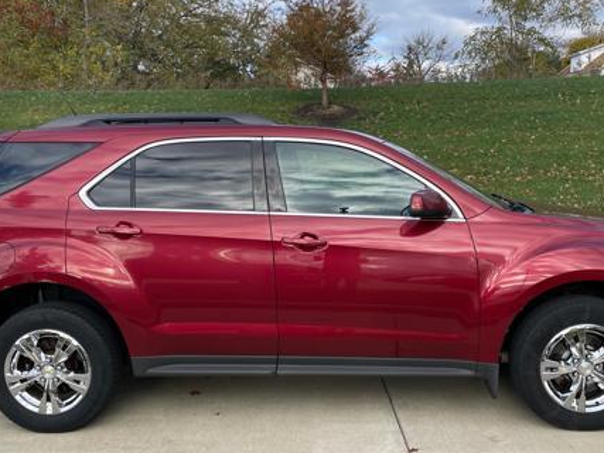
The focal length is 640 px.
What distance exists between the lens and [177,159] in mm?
3681

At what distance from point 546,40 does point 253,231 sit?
31265mm

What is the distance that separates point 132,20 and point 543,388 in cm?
2577

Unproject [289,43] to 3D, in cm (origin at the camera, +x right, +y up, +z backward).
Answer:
(-29, 418, -1468)

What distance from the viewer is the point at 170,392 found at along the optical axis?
13.8 feet

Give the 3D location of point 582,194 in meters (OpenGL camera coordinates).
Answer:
(4.76, 0.54, -10.79)

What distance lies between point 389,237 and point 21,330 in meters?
2.10

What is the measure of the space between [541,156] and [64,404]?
1125cm

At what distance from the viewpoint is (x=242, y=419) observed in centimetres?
377

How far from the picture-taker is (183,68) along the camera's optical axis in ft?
91.2

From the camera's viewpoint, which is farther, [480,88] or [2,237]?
[480,88]

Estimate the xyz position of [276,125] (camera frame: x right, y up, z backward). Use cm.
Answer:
(-15, 60, -380)

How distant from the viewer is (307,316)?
11.5 ft

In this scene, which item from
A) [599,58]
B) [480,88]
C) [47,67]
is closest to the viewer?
[480,88]

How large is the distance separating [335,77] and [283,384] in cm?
1197

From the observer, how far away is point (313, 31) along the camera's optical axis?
14.2 meters

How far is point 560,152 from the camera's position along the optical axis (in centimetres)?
1287

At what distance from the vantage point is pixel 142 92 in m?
17.7

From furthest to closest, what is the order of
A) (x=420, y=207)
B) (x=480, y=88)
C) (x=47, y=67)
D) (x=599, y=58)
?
(x=599, y=58) > (x=47, y=67) > (x=480, y=88) > (x=420, y=207)

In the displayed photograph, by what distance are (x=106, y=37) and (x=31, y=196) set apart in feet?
77.6

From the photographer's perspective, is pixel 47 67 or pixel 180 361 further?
pixel 47 67

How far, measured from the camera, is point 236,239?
349 cm

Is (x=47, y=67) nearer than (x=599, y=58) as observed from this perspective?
Yes
